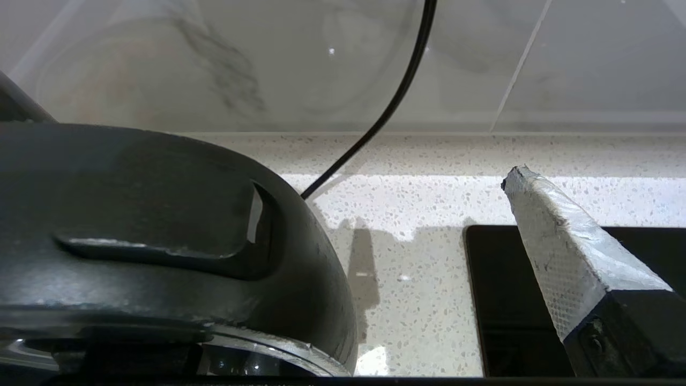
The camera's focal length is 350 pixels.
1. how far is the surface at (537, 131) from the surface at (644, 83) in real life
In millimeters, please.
Around 77 millimeters.
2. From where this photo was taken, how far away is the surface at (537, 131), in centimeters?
I'd estimate 30.6 centimeters.
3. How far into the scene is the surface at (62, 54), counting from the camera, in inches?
The surface at (62, 54) sits about 9.8 inches away.
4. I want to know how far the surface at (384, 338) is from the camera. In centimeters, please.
26.0 centimeters or so.
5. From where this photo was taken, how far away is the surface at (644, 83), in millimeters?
Depth: 258 millimeters.
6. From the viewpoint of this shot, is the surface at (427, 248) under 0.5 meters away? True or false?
true
